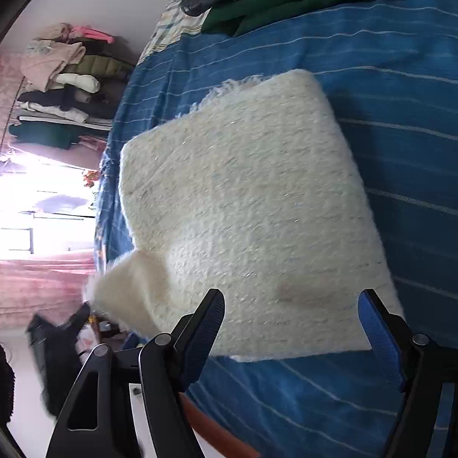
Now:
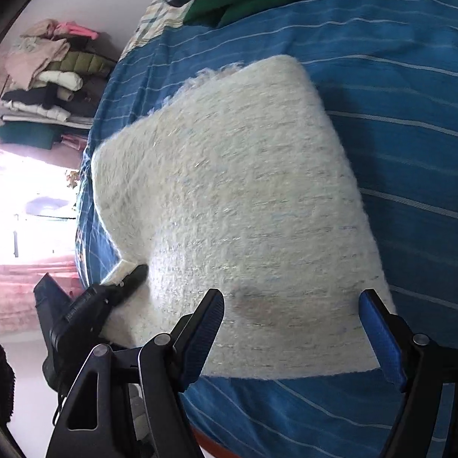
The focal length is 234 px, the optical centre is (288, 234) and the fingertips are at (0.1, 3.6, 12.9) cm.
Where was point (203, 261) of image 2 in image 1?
[228, 245]
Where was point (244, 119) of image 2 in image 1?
[267, 126]
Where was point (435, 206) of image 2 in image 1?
[433, 203]
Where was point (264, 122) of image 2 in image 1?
[285, 129]
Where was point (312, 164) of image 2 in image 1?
[324, 164]
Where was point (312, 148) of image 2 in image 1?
[325, 151]
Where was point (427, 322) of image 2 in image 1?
[426, 309]
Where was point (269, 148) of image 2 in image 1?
[289, 150]
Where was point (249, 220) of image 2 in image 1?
[271, 209]
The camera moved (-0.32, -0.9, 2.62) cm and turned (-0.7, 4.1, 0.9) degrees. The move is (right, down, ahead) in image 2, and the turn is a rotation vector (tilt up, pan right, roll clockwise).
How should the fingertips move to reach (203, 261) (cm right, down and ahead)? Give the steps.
Match in image 1: (228, 245)
Lens distortion: too large to triangulate
Depth by eye ≈ 15.5 cm
Right of the camera ≈ -6.0 cm
Down from the camera ≈ 1.9 cm
From the fingertips = (right, down, depth) - fingertips = (-6.0, 1.9, 15.5) - (0.1, 3.6, 12.9) = (-6.1, -1.7, 2.6) cm
Would the fingertips close on that exact spot? no
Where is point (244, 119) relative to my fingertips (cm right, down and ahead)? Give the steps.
Match in image 1: (267, 126)
Lens distortion: too large to triangulate
Depth by eye ≈ 14.8 cm
Right of the camera ≈ -3.1 cm
Down from the camera ≈ -8.0 cm
From the fingertips = (right, down, depth) - fingertips = (-3.1, -8.0, 14.8) - (0.1, 3.6, 12.9) = (-3.2, -11.6, 1.9) cm
Would the fingertips close on that exact spot? no
